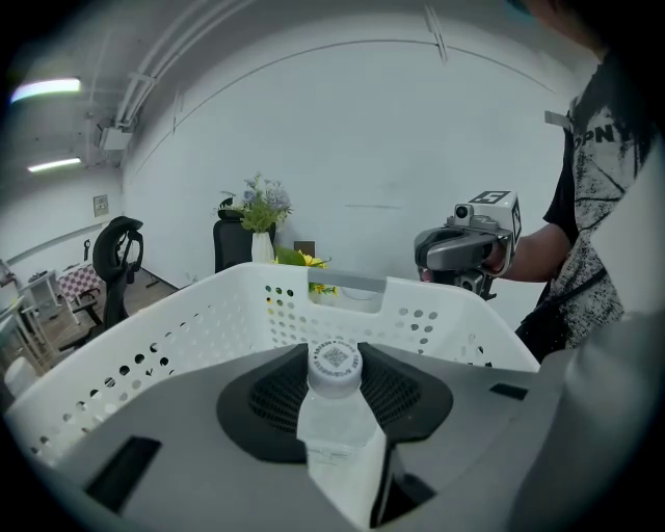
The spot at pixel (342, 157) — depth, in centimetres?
73.0 cm

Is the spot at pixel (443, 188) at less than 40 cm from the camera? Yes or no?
No

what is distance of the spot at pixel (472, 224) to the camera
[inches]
6.7 in

